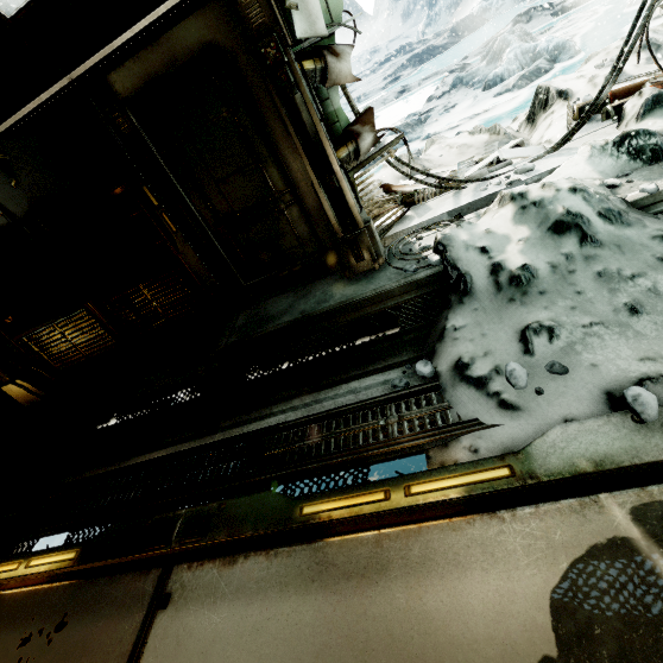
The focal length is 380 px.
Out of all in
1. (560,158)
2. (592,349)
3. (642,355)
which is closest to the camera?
(642,355)

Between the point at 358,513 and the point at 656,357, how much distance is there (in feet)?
6.77

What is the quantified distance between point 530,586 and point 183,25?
465 cm

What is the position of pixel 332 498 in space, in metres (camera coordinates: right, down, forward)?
(0.00, 1.14, 2.59)

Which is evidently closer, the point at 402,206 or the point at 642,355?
the point at 642,355

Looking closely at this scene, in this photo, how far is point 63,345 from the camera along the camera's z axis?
5.48 metres

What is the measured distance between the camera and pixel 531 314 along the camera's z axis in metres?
2.82

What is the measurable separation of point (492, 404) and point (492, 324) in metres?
0.67

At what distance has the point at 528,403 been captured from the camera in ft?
8.19

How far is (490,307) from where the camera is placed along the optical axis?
303 cm

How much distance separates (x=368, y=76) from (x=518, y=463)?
47.9 metres

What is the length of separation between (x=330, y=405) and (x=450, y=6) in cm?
5827

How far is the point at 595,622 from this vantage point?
1629 millimetres

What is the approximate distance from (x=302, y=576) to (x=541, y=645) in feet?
4.19

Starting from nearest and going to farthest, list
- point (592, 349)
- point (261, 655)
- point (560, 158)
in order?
point (261, 655) → point (592, 349) → point (560, 158)

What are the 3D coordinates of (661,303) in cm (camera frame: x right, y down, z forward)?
(217, -18, 255)

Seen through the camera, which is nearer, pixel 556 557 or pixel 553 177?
pixel 556 557

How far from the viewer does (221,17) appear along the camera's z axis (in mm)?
3207

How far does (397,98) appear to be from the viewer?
21533mm

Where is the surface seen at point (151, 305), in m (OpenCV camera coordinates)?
(-2.41, -0.34, 5.05)

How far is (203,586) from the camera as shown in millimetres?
2542

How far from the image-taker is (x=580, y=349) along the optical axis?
256 cm

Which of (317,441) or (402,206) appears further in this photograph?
(402,206)
